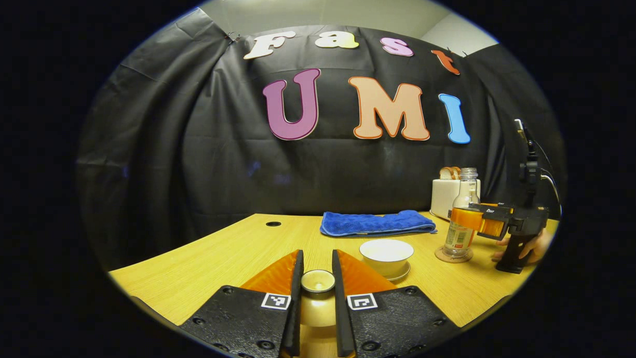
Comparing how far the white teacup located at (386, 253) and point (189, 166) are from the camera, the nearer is the white teacup located at (386, 253).
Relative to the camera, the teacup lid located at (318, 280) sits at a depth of 4.0 inches.
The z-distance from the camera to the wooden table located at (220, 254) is 10.8 inches.
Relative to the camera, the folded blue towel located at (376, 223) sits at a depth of 16.1 inches.
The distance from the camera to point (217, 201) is 24.1 inches.
